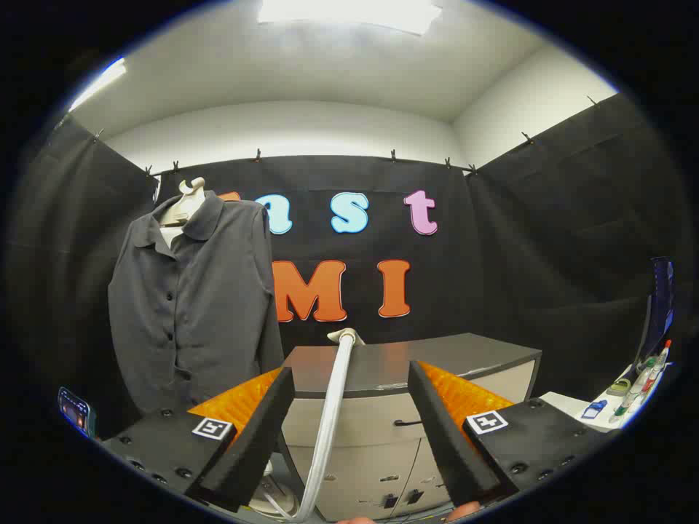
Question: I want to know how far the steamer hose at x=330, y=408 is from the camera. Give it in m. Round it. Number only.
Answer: 0.27

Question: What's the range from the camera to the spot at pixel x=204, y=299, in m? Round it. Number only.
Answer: 0.42

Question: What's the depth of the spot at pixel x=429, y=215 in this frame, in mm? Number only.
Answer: 1273

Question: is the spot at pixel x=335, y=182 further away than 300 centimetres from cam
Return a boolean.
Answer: False

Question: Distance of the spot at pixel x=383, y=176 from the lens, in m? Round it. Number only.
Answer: 1.28

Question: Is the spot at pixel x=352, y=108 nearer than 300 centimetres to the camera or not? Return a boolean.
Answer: True

